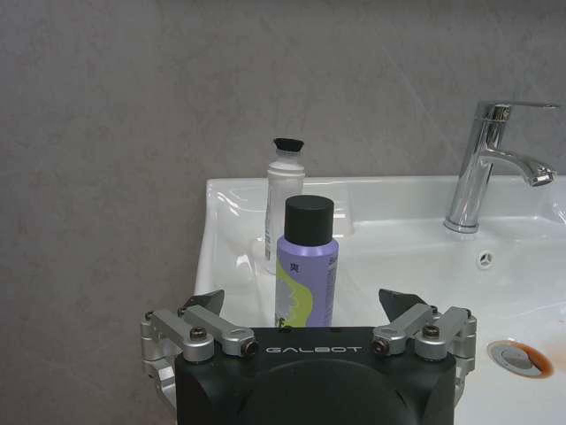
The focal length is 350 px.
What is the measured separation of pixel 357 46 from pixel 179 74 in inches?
10.02

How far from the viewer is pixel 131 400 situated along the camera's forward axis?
2.081 feet

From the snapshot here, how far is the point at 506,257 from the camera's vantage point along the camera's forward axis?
19.92 inches

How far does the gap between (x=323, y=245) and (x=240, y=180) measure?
30.7 centimetres

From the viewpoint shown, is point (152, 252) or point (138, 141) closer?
point (138, 141)

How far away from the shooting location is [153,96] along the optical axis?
18.65 inches

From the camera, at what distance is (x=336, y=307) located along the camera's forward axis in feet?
1.113

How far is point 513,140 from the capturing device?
1.942 feet

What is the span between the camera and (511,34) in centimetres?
52.9

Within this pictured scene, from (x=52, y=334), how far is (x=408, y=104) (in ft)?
2.223

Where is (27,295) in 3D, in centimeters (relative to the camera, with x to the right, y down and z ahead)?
(-39.8, 12.3, 53.5)

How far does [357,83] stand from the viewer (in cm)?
51.4

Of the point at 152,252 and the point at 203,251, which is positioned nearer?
the point at 203,251

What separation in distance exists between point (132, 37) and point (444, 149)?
494 mm

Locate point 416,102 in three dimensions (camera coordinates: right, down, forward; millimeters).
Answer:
(205, -177, 539)

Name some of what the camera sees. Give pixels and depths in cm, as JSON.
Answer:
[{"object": "purple bottle", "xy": [306, 266], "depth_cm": 23.3}]

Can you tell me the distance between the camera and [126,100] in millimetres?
470

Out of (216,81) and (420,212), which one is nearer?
(216,81)
